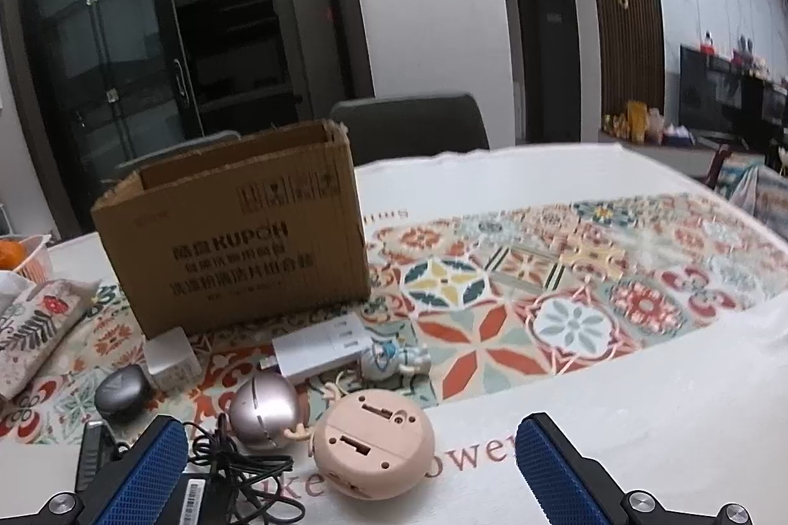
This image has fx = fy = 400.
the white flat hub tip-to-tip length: 75 mm
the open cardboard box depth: 322 mm
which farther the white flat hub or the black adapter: the white flat hub
